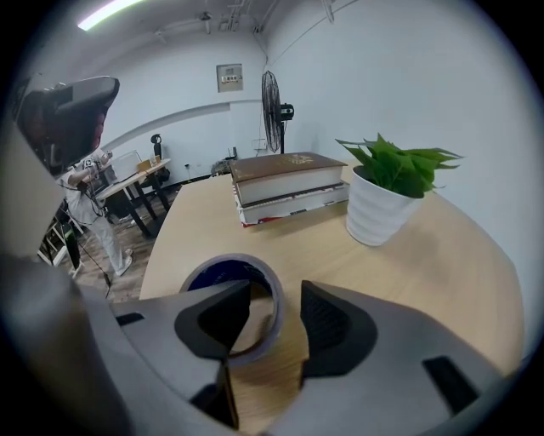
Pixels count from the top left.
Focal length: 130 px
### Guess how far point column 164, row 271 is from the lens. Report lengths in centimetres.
16.3 centimetres

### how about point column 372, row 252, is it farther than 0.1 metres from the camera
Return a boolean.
true

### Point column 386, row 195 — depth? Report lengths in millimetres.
126 millimetres

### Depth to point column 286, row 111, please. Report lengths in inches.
37.6 inches

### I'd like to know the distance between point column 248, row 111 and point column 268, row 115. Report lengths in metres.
1.429 metres

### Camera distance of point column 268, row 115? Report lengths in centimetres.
104.1 centimetres

